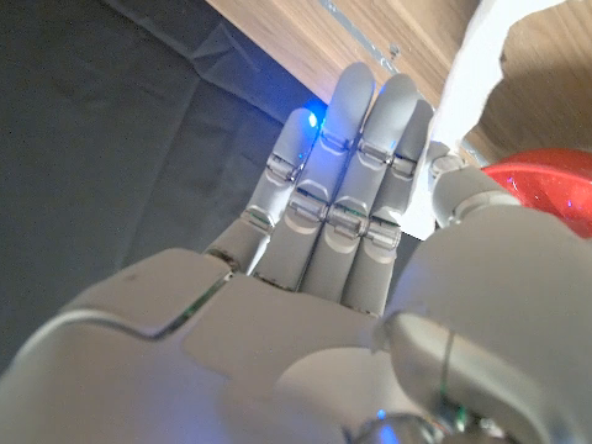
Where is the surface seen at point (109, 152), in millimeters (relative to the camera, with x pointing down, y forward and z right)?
(-112, 544, -323)

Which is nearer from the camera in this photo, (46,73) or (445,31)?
(445,31)

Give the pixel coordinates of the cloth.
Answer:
(480, 62)

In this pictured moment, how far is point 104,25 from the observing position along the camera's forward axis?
0.509 metres

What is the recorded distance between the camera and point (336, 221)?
0.106 meters

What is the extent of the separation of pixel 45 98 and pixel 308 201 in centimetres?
60.4

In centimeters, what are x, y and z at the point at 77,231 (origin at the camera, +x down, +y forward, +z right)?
(1.7, 56.0, -38.7)

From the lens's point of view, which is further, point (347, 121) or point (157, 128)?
point (157, 128)

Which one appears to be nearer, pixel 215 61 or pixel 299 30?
pixel 299 30

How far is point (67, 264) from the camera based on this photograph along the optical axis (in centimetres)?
56.8

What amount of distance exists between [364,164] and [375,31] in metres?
0.255

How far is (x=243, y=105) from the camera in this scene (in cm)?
55.7

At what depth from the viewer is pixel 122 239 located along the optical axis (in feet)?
1.877

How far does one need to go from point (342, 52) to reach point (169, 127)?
13.58 inches

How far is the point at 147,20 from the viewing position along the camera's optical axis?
514 millimetres

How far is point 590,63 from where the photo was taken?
16.4 centimetres

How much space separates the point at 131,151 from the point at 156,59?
0.153 metres

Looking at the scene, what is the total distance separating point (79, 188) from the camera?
548 millimetres
